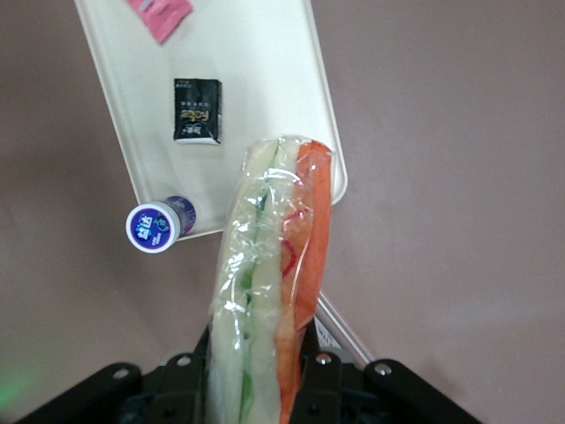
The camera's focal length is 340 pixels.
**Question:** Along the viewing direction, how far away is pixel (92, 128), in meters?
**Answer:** 0.430m

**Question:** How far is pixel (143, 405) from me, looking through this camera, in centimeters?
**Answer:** 8.0cm

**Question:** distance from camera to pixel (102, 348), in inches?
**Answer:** 19.1in

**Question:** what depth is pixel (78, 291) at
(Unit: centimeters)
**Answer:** 47.1cm

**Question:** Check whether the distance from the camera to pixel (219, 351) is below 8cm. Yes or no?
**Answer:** no

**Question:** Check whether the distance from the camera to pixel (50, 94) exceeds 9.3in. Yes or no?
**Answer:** yes

